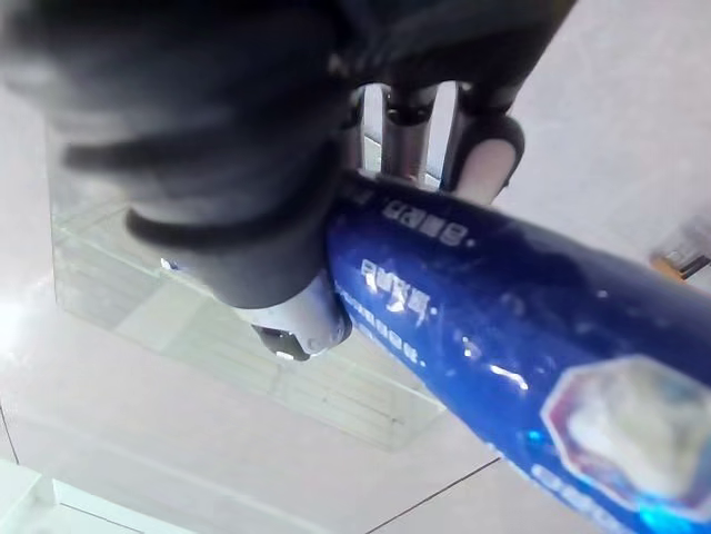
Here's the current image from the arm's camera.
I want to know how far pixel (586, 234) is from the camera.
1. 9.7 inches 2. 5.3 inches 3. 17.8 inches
3
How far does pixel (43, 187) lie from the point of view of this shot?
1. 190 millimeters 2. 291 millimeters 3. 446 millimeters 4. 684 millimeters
3
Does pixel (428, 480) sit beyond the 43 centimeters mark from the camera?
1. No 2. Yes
2
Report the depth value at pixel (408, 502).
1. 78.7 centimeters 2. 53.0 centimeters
1
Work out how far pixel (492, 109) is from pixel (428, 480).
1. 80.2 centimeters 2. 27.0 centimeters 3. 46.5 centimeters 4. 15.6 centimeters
1
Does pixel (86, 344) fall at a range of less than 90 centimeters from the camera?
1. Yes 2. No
1
